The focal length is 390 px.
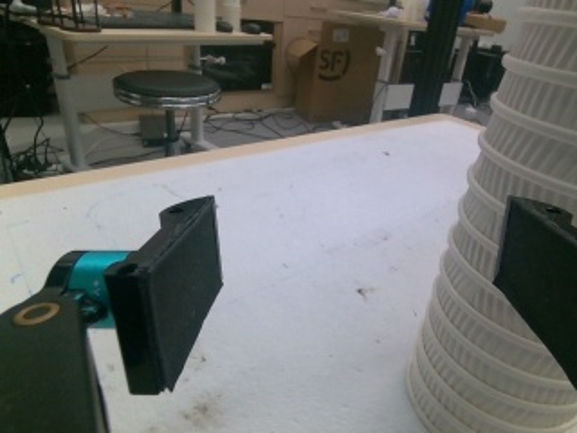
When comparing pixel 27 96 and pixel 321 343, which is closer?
pixel 321 343

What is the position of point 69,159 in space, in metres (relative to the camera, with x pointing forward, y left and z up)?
(1.776, 0.940, 0.246)

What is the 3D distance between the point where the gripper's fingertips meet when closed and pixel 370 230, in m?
0.232

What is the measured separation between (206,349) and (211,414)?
0.039m

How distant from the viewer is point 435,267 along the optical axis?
0.294m

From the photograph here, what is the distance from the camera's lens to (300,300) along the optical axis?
10.03 inches

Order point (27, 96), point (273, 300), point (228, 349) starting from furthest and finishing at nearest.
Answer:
point (27, 96) > point (273, 300) > point (228, 349)

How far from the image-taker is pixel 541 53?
0.354 ft

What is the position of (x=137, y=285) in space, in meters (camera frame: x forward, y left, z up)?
(0.067, 0.024, -0.011)

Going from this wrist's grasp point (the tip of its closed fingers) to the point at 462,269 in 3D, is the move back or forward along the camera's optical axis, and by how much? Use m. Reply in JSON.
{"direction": "forward", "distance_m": 0.035}

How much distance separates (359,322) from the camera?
0.241 meters

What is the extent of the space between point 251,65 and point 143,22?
1.440 meters

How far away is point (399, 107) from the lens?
2371mm

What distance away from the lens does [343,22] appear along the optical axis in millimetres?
2526

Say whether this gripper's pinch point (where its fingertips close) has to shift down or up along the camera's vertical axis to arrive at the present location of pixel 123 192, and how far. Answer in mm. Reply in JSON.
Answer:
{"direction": "up", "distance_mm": 29}

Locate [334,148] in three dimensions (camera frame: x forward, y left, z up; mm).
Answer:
(510, -61, 89)

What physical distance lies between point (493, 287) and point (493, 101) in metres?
0.066

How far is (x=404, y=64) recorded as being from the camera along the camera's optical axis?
7.765 ft

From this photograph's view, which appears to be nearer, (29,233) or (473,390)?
(473,390)

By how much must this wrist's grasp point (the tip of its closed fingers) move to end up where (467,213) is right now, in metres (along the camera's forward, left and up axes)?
(0.033, -0.049, 0.008)

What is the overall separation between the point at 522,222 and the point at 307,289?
187 millimetres

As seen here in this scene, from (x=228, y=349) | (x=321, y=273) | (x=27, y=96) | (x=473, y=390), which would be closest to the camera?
(x=473, y=390)

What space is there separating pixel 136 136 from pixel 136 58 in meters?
0.405

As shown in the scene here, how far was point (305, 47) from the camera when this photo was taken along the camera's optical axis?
2685 mm

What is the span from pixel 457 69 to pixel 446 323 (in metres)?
2.927

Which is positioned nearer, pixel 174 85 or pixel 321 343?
pixel 321 343

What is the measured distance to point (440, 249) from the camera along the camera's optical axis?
0.317 meters
